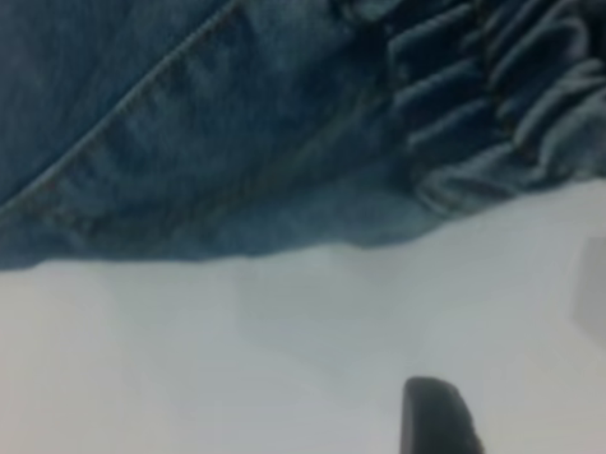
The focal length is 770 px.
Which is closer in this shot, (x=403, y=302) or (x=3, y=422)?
(x=403, y=302)

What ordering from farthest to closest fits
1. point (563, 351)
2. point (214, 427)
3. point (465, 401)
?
point (214, 427)
point (563, 351)
point (465, 401)

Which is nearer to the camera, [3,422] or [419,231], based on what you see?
[419,231]

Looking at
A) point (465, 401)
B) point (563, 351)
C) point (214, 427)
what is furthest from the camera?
point (214, 427)

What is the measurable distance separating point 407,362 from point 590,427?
4.6 centimetres

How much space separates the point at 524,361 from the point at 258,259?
0.080m

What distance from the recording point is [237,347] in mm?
240

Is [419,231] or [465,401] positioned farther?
[419,231]

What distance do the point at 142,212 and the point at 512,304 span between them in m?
0.116

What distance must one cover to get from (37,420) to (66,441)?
18 millimetres

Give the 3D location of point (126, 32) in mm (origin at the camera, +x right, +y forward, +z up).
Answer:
(-50, 221, 56)

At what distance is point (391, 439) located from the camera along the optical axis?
0.703 feet

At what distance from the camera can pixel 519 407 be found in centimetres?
19.0

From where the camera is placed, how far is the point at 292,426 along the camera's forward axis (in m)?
0.234

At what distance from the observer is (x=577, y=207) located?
6.75 inches

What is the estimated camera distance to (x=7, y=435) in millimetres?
325

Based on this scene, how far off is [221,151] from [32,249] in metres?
0.100

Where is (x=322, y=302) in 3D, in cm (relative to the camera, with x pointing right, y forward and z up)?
(0.5, 21.7, -2.1)

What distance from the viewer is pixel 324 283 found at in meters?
0.215

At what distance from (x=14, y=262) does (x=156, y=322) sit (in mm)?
67

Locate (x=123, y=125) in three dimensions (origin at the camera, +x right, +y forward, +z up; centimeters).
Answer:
(-5.2, 22.3, 2.9)

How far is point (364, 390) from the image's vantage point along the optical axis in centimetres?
21.5

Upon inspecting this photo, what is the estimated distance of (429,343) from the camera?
0.657 feet
